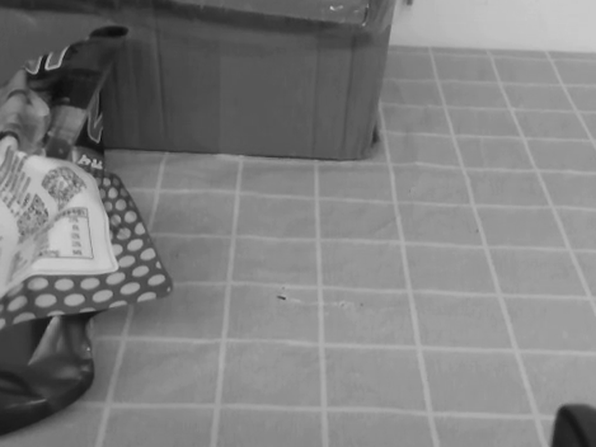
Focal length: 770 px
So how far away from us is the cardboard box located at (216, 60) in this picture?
Approx. 46.7 centimeters.
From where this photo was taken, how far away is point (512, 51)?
Approx. 66.5 centimeters.
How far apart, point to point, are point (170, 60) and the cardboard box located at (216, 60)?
Approx. 2.7 centimeters.
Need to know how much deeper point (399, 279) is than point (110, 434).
Approx. 9.1 centimeters.
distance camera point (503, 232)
Approx. 47.0 centimeters.
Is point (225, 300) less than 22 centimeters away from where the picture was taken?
Nope.
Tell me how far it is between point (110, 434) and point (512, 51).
Approx. 48.3 centimeters.
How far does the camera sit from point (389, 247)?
Approx. 45.2 centimeters.
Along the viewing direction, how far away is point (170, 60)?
Approx. 46.7 centimeters.
